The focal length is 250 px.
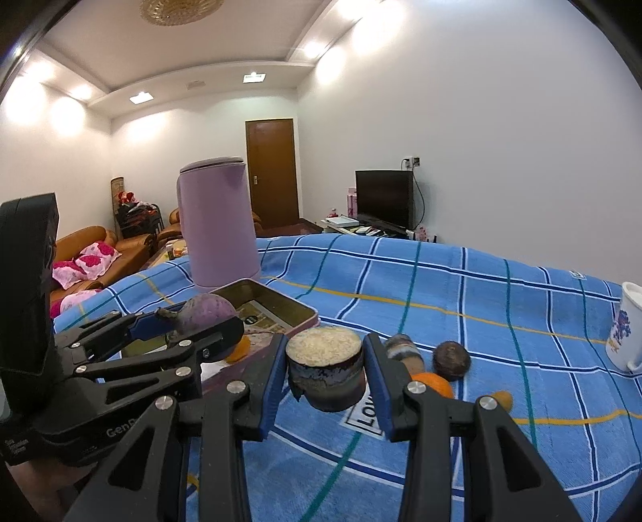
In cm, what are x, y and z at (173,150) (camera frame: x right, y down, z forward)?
(-258.5, -217.4, 326.8)

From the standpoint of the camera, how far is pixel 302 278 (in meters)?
0.427

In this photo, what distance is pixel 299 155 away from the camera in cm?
404.3

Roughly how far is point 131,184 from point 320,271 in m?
4.624

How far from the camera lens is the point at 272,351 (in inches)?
3.96

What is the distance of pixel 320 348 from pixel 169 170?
4.600m

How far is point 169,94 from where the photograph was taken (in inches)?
103.97

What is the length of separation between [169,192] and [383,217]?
3.655 metres

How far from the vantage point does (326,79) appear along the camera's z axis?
8.319ft

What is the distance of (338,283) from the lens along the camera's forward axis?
390mm

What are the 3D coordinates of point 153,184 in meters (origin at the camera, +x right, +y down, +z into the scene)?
(-2.951, -1.603, 3.316)

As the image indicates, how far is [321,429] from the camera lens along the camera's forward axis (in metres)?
0.168

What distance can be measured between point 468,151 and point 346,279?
1.407 metres

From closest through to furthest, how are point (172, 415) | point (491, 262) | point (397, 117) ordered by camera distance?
point (172, 415)
point (491, 262)
point (397, 117)

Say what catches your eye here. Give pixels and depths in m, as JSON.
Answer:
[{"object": "dark round fruit", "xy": [452, 359], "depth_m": 0.200}, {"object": "blue checked cloth", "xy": [482, 313], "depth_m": 0.290}, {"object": "round purple fruit", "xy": [207, 311], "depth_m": 0.144}, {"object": "gold tin", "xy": [277, 305], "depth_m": 0.303}, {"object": "pink kettle", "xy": [217, 225], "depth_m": 0.368}]

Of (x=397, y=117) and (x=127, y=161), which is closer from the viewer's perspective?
(x=397, y=117)

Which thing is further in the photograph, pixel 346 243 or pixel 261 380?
pixel 346 243

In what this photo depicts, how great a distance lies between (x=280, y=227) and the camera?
173.35 inches
